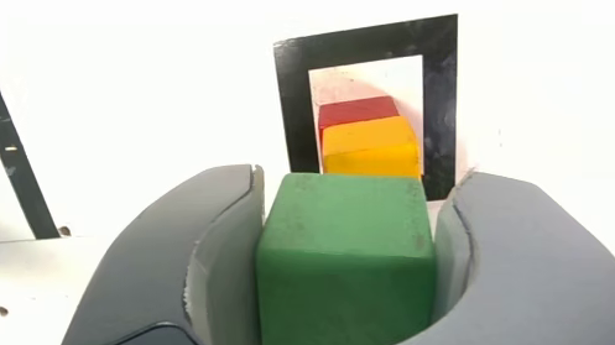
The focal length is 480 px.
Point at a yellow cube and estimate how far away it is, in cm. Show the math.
Position in the image: (376, 147)
Endpoints: (323, 147), (417, 147)
Apparent span = 417 − 323 = 94 px
Real span ≈ 4.0 cm
Depth = focal length × real span ÷ apparent span = 480 × 4.0 ÷ 94 = 20.4 cm
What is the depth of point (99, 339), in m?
0.073
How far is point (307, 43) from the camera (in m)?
0.264
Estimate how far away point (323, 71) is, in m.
0.269
